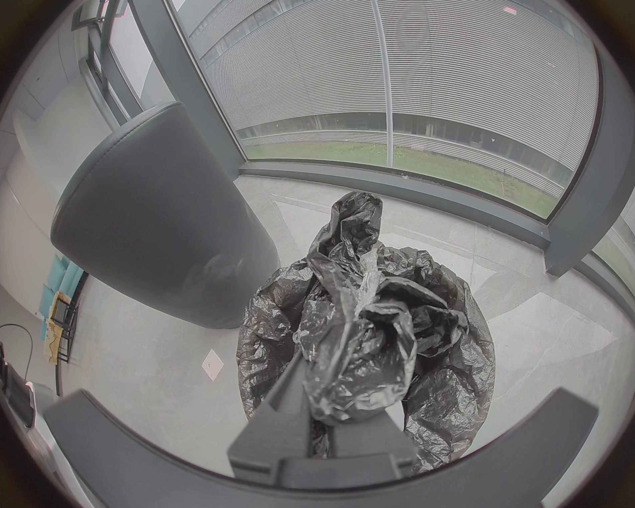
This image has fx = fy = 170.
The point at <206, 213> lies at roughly 22.1 cm from the camera.
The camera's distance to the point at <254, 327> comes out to 14.7 cm.
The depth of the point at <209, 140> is 68.8 cm.
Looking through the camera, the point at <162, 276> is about 19.7 cm away.
